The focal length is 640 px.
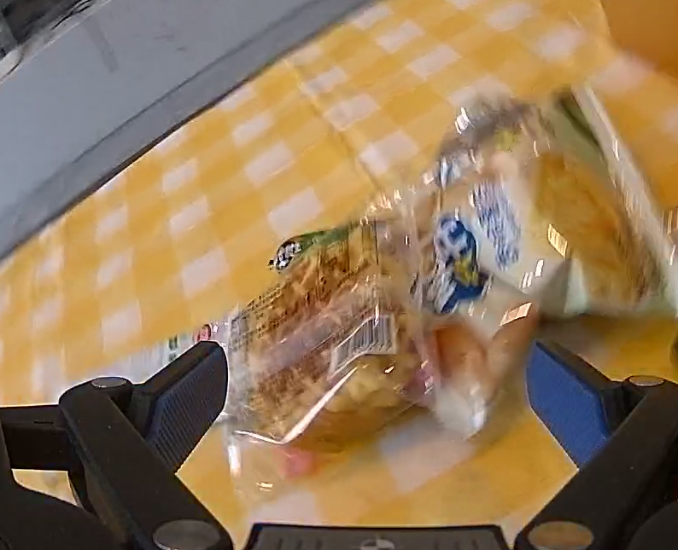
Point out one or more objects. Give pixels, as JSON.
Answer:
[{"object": "clear snack pack", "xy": [322, 356]}]

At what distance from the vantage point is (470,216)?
0.22m

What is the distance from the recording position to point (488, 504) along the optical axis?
0.21 metres

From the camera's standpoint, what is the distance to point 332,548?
0.211ft

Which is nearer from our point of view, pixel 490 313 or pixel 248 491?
pixel 490 313

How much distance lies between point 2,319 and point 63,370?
112 millimetres

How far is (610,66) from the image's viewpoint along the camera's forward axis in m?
0.31

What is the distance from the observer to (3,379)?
1.261 ft

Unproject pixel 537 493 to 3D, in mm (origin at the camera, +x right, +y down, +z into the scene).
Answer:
(65, 75, 200)

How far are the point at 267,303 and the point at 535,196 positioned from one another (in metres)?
0.12

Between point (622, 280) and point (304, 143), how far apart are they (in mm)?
237

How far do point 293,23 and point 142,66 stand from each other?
1.297ft

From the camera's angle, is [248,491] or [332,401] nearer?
[332,401]

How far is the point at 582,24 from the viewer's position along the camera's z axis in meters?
0.34

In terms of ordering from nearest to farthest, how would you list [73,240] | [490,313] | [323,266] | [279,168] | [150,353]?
[490,313] → [323,266] → [150,353] → [279,168] → [73,240]

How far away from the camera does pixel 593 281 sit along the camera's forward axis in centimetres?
19.9

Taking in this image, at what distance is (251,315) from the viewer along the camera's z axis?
0.882ft

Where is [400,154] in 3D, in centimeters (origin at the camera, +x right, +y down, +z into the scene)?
(3.4, -6.5, 34.3)
